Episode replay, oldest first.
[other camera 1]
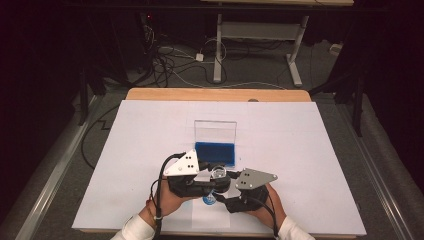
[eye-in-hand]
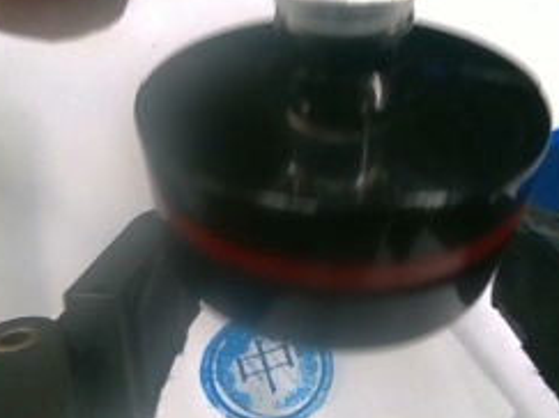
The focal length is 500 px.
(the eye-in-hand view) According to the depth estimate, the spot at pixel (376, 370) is seventeen centimetres from the camera.
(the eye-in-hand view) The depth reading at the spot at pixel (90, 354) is seven centimetres.
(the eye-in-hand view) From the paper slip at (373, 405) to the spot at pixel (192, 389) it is six centimetres.
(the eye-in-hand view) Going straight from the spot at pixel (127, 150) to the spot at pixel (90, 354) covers nineteen centimetres.
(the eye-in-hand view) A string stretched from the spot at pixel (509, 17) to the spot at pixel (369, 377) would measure thirty-three centimetres.
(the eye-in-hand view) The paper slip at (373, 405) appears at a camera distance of sixteen centimetres.
